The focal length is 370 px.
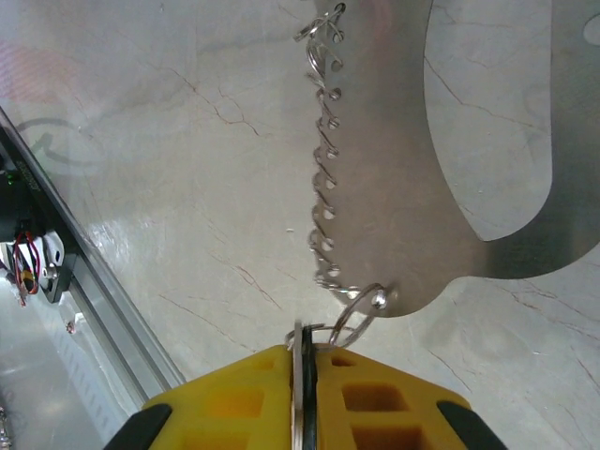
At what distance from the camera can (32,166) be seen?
338mm

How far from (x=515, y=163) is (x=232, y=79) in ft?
0.418

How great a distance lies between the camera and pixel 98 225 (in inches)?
10.68

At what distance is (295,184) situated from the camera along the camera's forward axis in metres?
0.160

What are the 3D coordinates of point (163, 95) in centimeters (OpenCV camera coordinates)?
(-7.6, -7.5, 21.0)

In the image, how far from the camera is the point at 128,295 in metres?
0.254

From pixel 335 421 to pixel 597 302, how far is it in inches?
3.53

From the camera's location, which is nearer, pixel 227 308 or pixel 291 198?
pixel 291 198

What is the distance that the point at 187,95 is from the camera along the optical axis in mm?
197

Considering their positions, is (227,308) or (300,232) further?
(227,308)

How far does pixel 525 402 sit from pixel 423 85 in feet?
0.353

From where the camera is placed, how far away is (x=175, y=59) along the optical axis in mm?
200

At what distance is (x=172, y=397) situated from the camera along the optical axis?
6.7 cm

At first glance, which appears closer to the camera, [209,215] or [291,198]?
[291,198]

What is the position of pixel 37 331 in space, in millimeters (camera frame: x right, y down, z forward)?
(-259, 106, 367)

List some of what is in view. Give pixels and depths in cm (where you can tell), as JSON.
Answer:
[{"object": "flat silver plate", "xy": [394, 159], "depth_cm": 13.1}, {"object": "thin silver key", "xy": [298, 375], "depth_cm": 7.5}, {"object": "small silvery keyring", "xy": [356, 319]}]

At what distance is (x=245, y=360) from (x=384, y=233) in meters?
0.074

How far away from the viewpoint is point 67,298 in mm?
315
